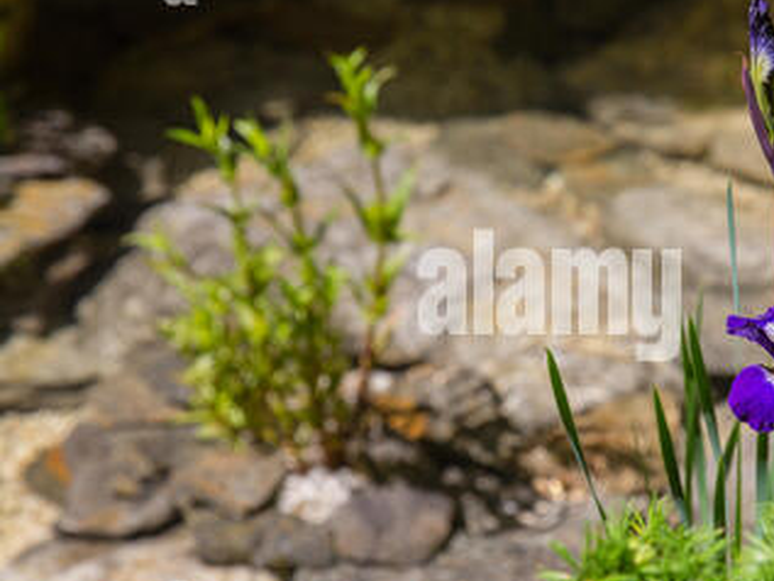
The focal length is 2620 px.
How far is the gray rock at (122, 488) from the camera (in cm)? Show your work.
Edges: (62, 444), (189, 444)
Real size ≈ 7.6 cm
Apparent size = 189 − 62 = 127 px
Distance from the camera = focal length × real size ÷ apparent size = 2620 × 7.6 ÷ 127 = 156.8 cm
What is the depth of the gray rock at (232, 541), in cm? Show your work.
Edges: (189, 524), (266, 524)
Real size ≈ 4.2 cm
Apparent size = 266 − 189 = 77 px
Distance from the camera = focal length × real size ÷ apparent size = 2620 × 4.2 ÷ 77 = 142.9 cm
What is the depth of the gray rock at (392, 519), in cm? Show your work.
Edges: (328, 521), (454, 528)
Real size ≈ 7.0 cm
Apparent size = √((454 − 328)² + (528 − 521)²) = 126 px
Distance from the camera = focal length × real size ÷ apparent size = 2620 × 7.0 ÷ 126 = 145.6 cm
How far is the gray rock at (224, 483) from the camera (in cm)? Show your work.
Edges: (177, 471), (277, 493)
Real size ≈ 5.9 cm
Apparent size = √((277 − 177)² + (493 − 471)²) = 102 px
Distance from the camera = focal length × real size ÷ apparent size = 2620 × 5.9 ÷ 102 = 151.5 cm
